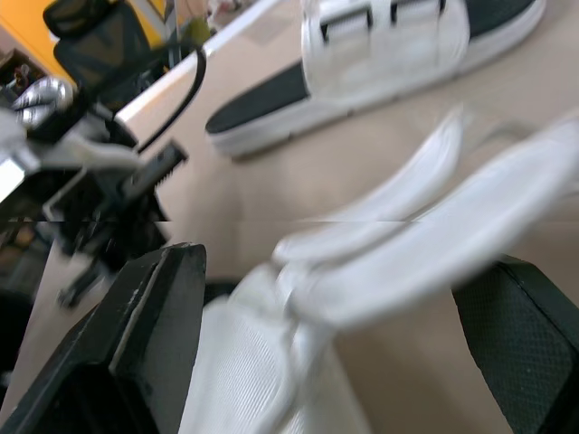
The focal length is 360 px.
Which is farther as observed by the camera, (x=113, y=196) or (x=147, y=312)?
(x=113, y=196)

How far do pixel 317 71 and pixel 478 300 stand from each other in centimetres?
19.5

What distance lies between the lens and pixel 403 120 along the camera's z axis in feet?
0.760

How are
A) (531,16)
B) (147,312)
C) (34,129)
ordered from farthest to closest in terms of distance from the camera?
(531,16) > (34,129) > (147,312)

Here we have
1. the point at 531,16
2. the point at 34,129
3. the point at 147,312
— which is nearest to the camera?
the point at 147,312

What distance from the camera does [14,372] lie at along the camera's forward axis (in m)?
0.280

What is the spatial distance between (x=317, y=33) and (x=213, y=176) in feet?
0.518

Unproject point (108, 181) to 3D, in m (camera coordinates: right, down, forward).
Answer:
(-0.098, -0.020, 0.190)

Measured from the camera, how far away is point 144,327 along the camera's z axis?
61mm

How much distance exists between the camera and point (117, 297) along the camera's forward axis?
65 millimetres

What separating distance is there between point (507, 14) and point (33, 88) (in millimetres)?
267

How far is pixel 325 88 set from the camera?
244mm

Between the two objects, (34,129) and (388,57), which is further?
(388,57)

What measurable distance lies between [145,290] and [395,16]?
0.215 metres

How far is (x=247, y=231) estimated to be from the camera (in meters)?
0.244

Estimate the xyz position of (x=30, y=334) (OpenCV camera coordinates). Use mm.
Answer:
(-225, 102, 301)

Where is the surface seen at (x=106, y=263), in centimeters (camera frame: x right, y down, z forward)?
(-10.1, 2.5, 19.3)

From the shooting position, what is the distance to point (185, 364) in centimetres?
8.0

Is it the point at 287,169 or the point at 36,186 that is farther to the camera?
the point at 287,169

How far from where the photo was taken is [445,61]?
0.222 meters

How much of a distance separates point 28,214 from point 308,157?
0.174 meters

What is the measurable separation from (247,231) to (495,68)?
0.632ft

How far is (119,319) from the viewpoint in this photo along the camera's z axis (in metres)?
0.059
